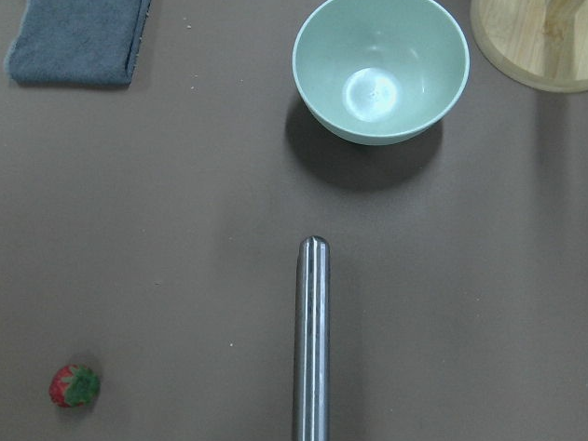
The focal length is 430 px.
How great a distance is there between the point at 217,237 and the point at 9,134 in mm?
228

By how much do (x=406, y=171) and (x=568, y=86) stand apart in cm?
15.7

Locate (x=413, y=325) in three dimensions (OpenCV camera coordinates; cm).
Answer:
(9.2, 8.1, 33.1)

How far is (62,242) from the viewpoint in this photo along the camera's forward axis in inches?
14.65

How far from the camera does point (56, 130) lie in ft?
1.31

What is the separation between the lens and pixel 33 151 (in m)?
0.40

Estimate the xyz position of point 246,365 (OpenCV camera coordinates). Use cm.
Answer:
(-3.7, 11.2, 33.4)

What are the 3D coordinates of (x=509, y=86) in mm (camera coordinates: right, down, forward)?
(188, -117, 375)

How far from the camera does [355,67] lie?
0.38 m

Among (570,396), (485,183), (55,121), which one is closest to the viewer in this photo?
(570,396)

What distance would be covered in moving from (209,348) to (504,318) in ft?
0.75

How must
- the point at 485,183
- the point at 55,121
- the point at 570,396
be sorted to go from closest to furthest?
the point at 570,396, the point at 485,183, the point at 55,121

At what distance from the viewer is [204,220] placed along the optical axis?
1.203ft

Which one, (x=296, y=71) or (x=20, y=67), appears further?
(x=20, y=67)

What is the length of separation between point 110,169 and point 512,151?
34.8cm

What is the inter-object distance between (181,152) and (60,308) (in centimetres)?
16.5

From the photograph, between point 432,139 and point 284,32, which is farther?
point 284,32

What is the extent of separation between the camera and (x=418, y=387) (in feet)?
1.05

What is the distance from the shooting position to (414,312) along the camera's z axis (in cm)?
33.4

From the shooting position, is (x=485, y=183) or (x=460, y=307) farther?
(x=485, y=183)

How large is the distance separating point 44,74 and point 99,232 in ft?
0.54

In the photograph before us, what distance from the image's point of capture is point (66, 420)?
33.4cm

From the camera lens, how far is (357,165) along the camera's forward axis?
1.208ft
